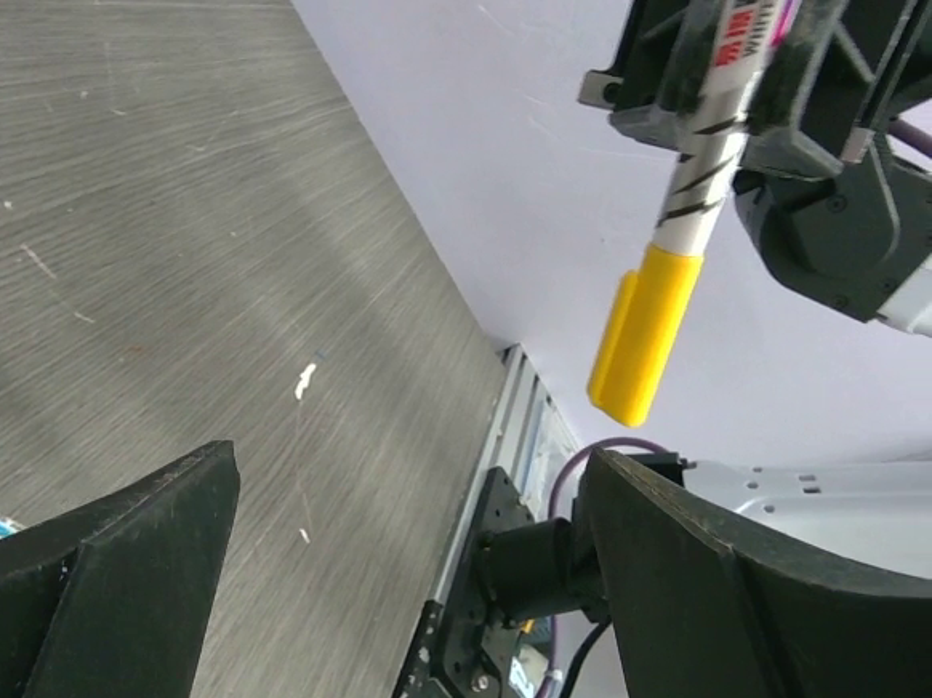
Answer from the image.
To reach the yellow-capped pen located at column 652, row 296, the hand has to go right.
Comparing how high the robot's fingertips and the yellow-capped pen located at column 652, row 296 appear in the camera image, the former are lower.
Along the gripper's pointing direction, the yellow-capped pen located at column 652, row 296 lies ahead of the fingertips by 12 millimetres.
